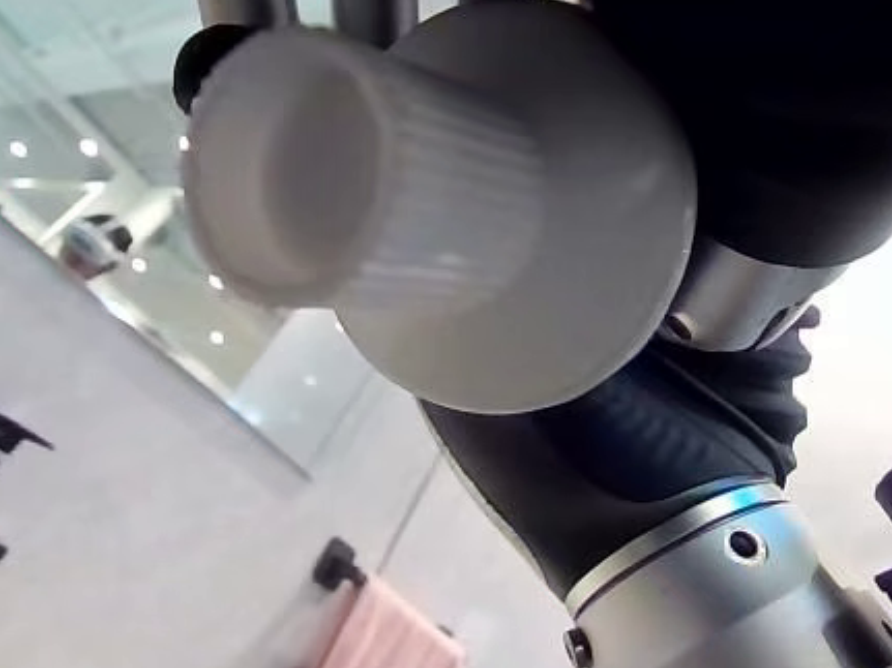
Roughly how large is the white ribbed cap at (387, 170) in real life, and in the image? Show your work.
Physical size ≈ 3.6 cm
Edge pixels: (185, 163), (541, 177)
Size in pixels = √((541 − 185)² + (177 − 163)²) = 356 px
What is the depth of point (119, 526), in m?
0.615
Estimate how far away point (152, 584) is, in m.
0.642
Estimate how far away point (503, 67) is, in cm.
7.0
